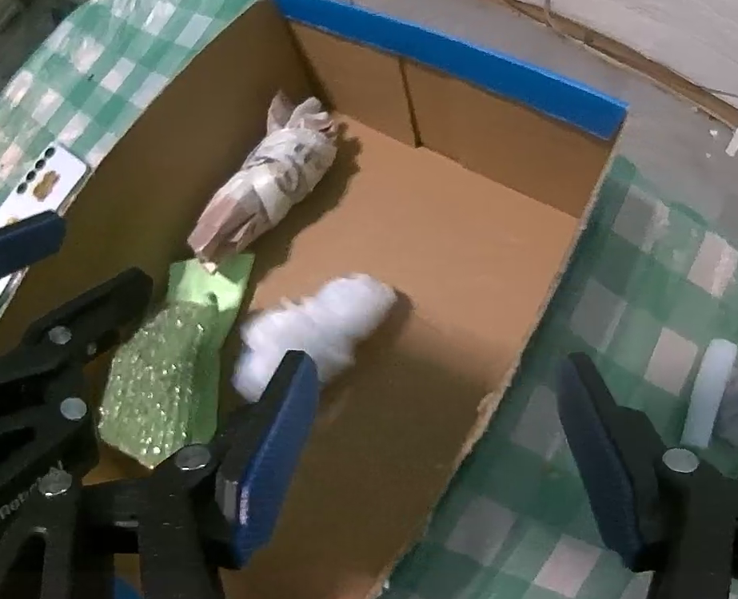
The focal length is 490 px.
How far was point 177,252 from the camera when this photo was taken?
1.019 feet

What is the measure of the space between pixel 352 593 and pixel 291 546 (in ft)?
0.142

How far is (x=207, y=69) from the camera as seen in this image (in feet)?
0.829

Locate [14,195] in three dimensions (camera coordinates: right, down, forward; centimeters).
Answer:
(-34.0, -8.3, 37.2)

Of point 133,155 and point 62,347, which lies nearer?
point 62,347

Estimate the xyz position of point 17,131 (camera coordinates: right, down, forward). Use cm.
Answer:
(-37.8, -15.8, 40.1)

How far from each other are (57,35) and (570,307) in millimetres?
567

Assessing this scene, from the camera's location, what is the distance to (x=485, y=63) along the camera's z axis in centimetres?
20.2

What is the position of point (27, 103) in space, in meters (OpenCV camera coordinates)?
(-0.375, -0.190, 0.405)

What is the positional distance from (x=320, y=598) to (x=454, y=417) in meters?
0.135

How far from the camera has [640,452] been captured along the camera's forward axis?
0.079m

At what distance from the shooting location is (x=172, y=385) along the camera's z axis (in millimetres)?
271

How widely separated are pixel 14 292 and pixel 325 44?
0.232 meters

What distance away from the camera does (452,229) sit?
11.62 inches

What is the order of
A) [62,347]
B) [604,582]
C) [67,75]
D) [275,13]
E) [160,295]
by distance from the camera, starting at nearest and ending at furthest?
[62,347] < [604,582] < [275,13] < [160,295] < [67,75]

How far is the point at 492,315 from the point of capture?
10.79 inches

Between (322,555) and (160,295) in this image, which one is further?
(160,295)

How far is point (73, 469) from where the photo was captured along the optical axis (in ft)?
0.323

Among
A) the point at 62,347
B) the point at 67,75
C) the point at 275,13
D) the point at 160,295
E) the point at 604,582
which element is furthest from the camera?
the point at 67,75

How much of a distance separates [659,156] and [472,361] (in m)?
0.621

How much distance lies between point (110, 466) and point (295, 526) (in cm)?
12.8

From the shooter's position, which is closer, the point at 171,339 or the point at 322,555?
the point at 322,555

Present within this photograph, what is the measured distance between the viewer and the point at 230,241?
0.278m
